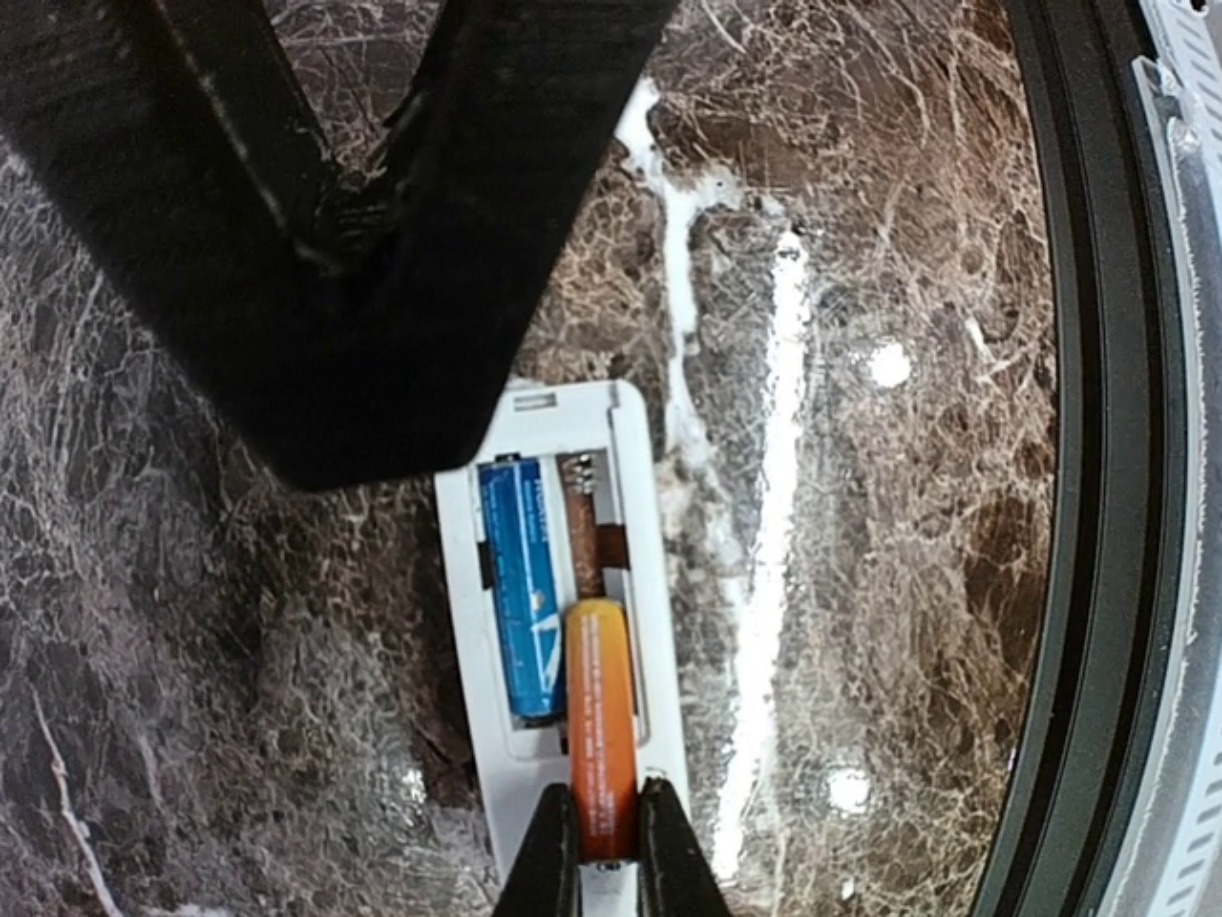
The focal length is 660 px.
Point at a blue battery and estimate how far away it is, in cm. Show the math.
Location: (510, 486)
Edges: (508, 464), (542, 719)
Span in pixels = √((542 − 508)² + (719 − 464)²) = 257 px
Actual span ≈ 4.2 cm
Distance from the camera = focal length × actual span / span in pixels = 660 × 4.2 / 257 = 10.8 cm
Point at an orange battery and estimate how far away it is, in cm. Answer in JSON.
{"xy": [600, 725], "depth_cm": 9.3}
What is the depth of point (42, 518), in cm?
11.5
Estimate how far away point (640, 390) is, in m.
0.126
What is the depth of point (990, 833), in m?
0.127
